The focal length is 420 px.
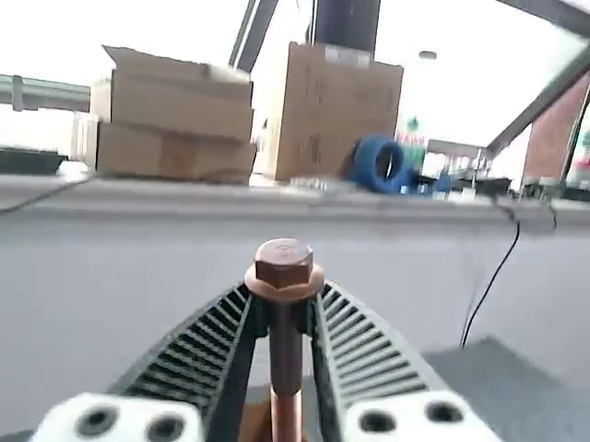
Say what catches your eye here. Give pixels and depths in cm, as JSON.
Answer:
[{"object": "copper bolt", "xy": [285, 277], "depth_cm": 11.2}]

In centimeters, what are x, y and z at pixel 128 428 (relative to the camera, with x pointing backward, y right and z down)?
(-6.9, -2.8, 3.5)

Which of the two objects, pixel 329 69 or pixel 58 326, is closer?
pixel 58 326

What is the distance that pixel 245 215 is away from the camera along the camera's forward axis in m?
0.518

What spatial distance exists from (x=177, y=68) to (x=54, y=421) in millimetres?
407

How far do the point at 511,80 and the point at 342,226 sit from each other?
0.719 metres

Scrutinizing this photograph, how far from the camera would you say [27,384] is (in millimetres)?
447

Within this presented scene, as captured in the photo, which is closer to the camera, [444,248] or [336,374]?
[336,374]

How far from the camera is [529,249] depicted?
0.744m

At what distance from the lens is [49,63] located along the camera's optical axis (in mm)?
793

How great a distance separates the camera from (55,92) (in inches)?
31.48

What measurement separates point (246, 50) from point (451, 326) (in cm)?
60.5

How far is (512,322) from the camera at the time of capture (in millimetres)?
765

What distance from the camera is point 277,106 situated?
545 millimetres

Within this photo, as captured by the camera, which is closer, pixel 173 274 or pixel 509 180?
pixel 173 274

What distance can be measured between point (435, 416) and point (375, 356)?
1.7 centimetres

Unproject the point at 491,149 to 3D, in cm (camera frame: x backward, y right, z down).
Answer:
(-106.3, 50.3, -18.0)

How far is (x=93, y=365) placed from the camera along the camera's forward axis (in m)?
0.476
